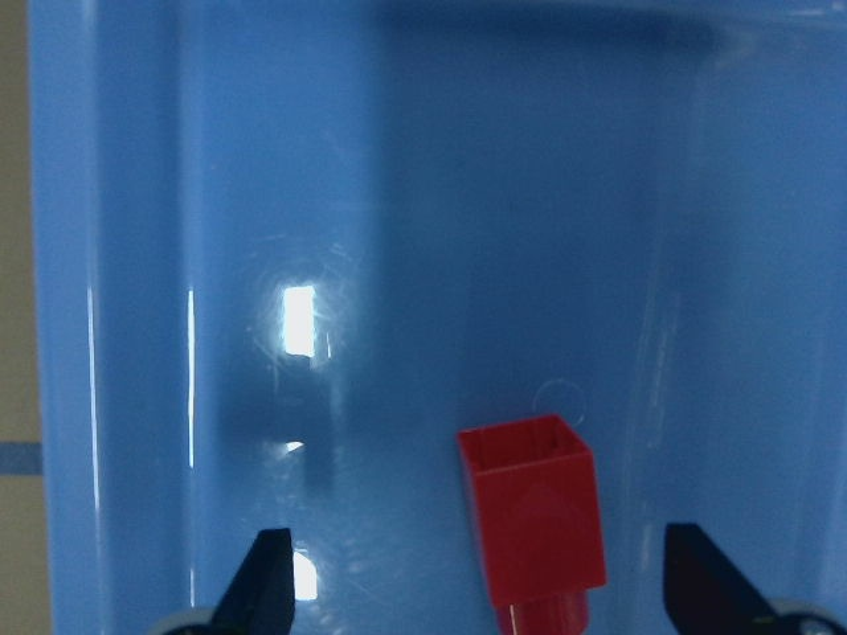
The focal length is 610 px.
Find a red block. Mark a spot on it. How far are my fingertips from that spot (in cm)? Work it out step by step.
Where the fingertips would meet: at (474, 540), depth ≈ 16.0 cm
Red block: at (531, 466), depth ≈ 15.1 cm
Ahead = object depth − fingertip depth = 15.1 − 16.0 = -0.9 cm
Right of the fingertips ≈ 1.3 cm
Down from the fingertips ≈ -2.1 cm
Straight-line distance = √(ahead² + right² + down²) = √((-0.9)² + 1.3² + (-2.1)²) = 2.6 cm
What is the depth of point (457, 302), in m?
0.171
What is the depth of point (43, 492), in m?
0.171
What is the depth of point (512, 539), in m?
0.152
